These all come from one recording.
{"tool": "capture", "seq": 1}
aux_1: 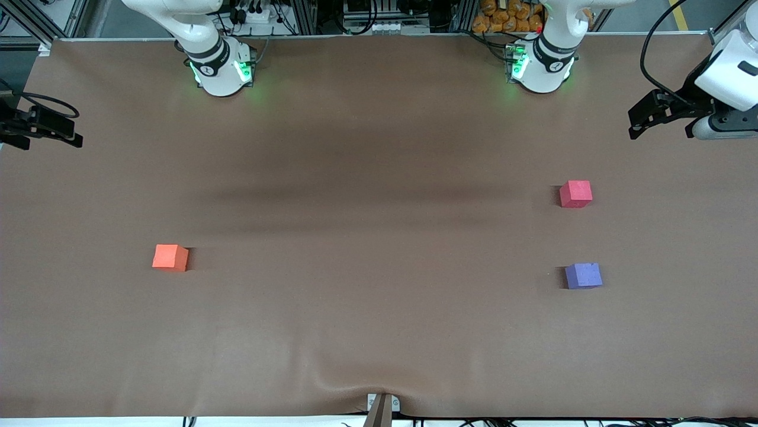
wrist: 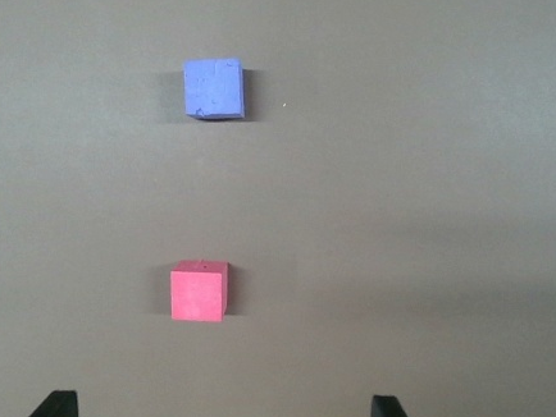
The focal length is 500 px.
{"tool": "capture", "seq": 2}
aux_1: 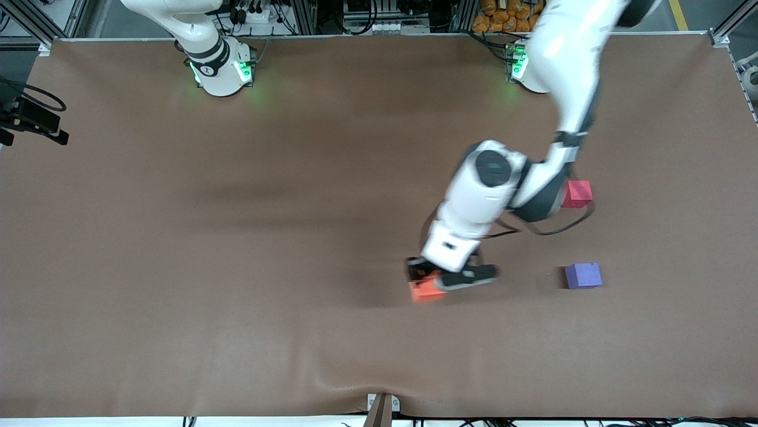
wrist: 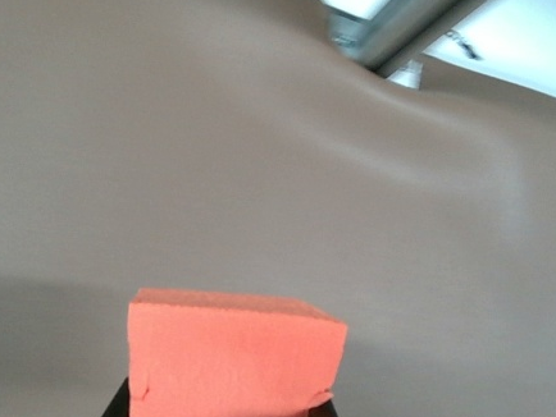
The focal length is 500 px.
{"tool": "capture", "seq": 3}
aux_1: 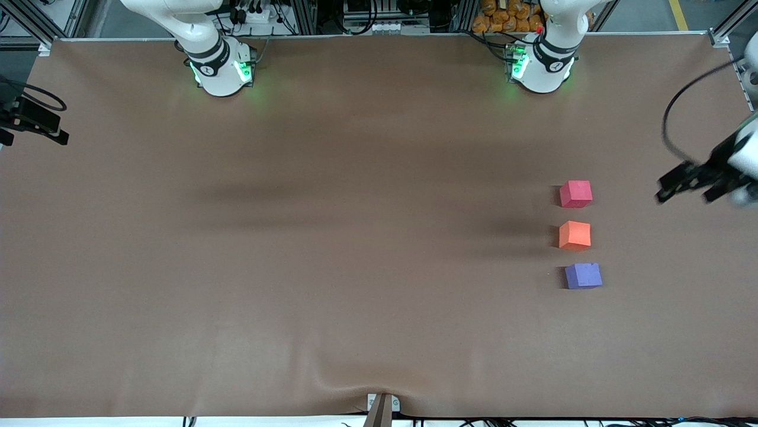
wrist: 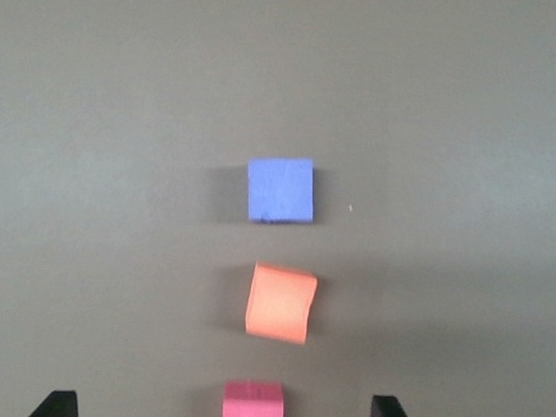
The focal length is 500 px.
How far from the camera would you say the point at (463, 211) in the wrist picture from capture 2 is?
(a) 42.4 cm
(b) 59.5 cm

a

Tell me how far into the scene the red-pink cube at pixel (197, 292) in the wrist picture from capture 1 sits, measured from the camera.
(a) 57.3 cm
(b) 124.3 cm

a

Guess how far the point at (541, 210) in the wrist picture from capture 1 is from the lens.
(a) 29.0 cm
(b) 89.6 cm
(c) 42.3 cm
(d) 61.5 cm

d

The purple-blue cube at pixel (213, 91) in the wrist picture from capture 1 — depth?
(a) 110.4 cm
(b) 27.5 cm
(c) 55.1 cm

c

